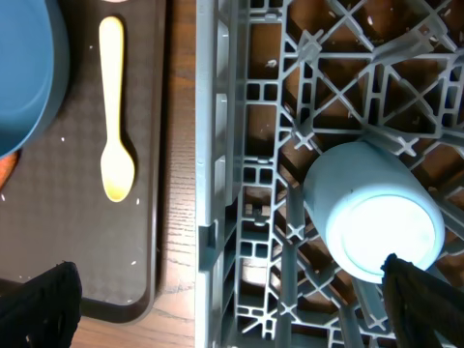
With respect to the spoon @ (117, 163), the fingertips show up on the right side of the frame.
To align with the gripper, the black tray @ (55, 221) must be shifted in the image frame to the right.
In image terms, the vertical direction the black tray @ (55, 221) must move to reach the spoon @ (117, 163) is up.
